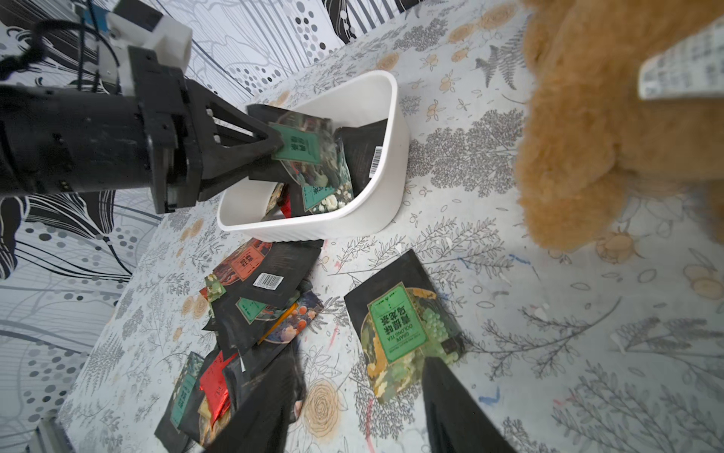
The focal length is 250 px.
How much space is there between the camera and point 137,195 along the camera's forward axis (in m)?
0.650

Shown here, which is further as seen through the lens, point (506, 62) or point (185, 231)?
point (185, 231)

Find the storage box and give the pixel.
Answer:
(313,225)

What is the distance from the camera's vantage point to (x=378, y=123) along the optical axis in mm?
290

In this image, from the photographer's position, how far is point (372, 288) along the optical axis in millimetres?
233

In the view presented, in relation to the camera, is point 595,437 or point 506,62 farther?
point 506,62

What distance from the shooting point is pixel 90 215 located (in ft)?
1.915

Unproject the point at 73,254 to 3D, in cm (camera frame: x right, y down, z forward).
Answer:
(-63.3, 5.7, 56.2)

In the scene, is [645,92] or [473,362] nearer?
[645,92]

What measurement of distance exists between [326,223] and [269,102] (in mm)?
461

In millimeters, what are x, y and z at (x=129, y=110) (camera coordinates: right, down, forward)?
(-150, -71, 166)

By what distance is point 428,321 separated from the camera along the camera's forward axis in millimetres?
195

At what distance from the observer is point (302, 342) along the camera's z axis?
0.252m

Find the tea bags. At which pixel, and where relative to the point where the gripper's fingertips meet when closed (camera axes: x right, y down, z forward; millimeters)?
(271, 290), offset (-92, 12, 171)

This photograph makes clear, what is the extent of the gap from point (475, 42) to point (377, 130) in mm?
156

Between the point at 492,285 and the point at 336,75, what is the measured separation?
1.382 ft

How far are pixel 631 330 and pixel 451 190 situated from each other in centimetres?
14.2

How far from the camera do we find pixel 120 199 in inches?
24.62

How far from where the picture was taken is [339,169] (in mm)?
272
